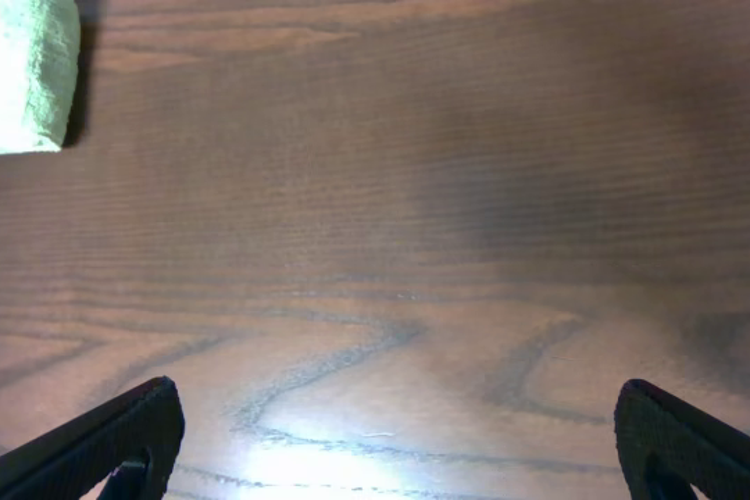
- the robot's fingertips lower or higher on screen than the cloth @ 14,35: lower
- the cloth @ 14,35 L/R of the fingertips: left
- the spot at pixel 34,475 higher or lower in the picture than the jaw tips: lower
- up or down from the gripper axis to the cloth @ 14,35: up
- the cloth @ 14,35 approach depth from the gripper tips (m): 0.22
